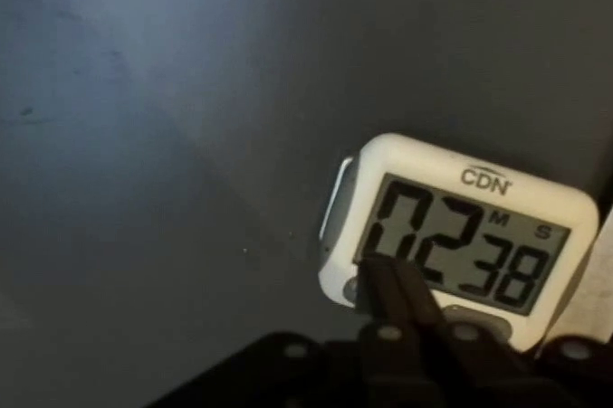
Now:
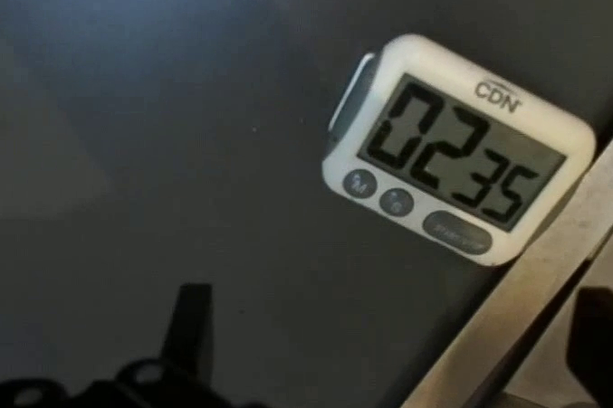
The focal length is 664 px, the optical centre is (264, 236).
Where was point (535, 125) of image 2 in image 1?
[530, 203]
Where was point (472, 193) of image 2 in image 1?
[479, 281]
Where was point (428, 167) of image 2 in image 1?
[429, 263]
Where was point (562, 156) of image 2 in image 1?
[566, 230]
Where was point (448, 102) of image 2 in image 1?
[436, 194]
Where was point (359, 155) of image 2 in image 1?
[355, 261]
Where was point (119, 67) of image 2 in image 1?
[102, 210]
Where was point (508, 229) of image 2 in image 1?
[526, 313]
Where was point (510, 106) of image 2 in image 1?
[500, 188]
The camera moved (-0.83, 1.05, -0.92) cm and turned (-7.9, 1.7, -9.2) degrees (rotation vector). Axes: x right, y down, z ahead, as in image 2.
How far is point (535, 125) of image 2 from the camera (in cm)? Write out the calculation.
Match in image 1: (530, 203)
Lens distortion: small
Without the rotation = (530, 203) rotated by (7.9, -1.7, 9.2) degrees = (520, 153)
Parallax in y = 153 − 125 = 28 px
Pixels from centre = 153 − 236 = -83 px
Depth = (focal length × move down − pixels from centre × move ahead) / parallax = (664 × 1.05 − (-83) × (-0.92)) / 28 = (697.2 − 76.36) / 28 = 620.84 / 28 = 22.2 cm
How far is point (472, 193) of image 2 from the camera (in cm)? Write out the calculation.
Match in image 1: (479, 281)
Lens distortion: small
Without the rotation = (479, 281) rotated by (7.9, -1.7, 9.2) degrees = (454, 222)
Parallax in y = 222 − 193 = 29 px
Pixels from centre = 222 − 236 = -14 px
Depth = (focal length × move down − pixels from centre × move ahead) / parallax = (664 × 1.05 − (-14) × (-0.92)) / 29 = (697.2 − 12.88) / 29 = 684.32 / 29 = 23.6 cm
